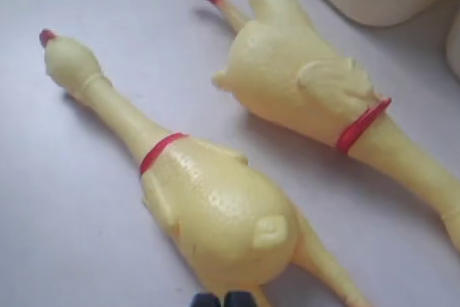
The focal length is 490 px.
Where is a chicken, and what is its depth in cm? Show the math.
Position in the image: (234, 226)
Opposite edges: (175, 244), (258, 172)
Size in the image = sqrt((258 - 175)^2 + (244 - 172)^2) = 110 px
Actual size: about 7.5 cm
Depth = focal length * actual size / size in the image = 490 * 7.5 / 110 = 33.4 cm
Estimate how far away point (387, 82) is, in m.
0.439
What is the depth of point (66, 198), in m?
0.399
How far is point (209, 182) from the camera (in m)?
0.330
